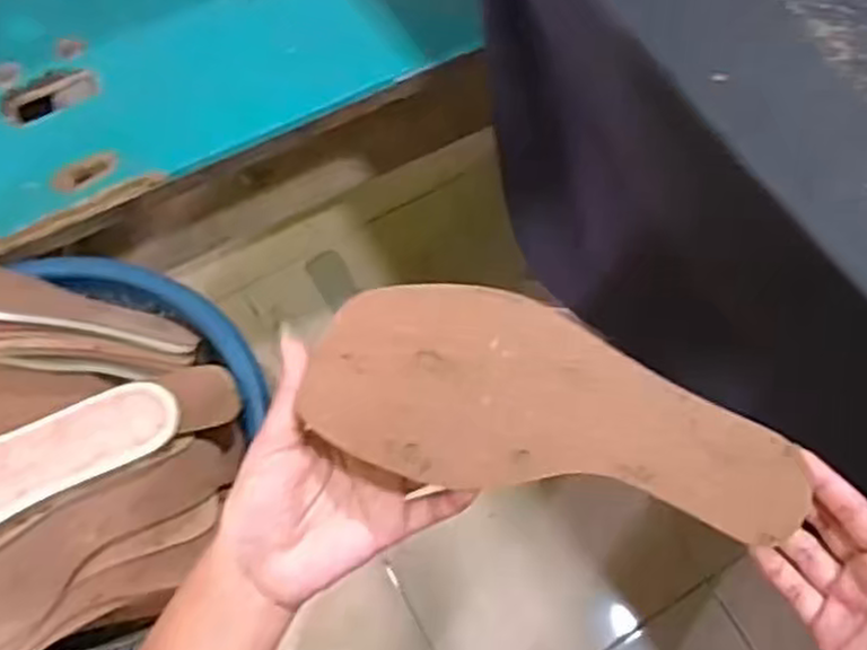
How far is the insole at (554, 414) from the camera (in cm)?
35.9
